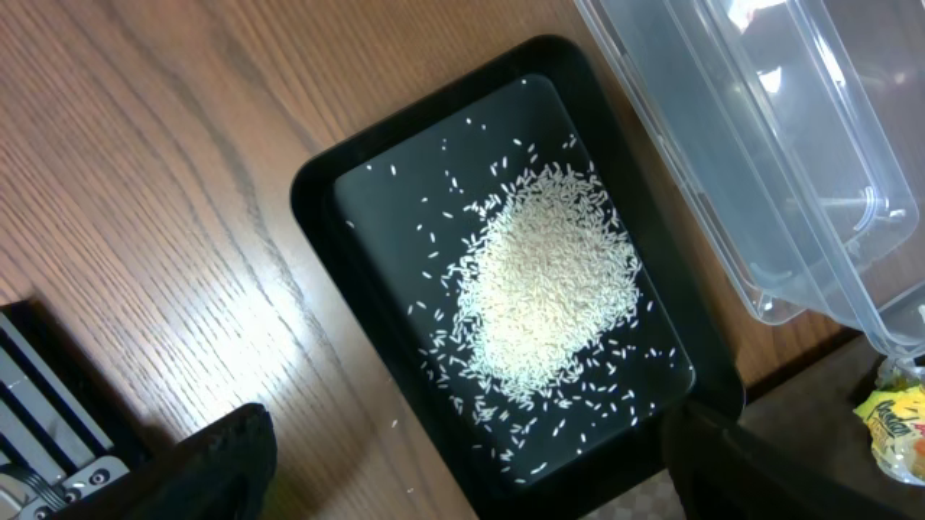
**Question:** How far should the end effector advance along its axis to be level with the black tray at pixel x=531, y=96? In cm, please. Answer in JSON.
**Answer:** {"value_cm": 24.5}

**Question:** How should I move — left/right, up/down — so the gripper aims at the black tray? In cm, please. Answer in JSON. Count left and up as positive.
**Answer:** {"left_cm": -4.2, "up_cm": 3.5}

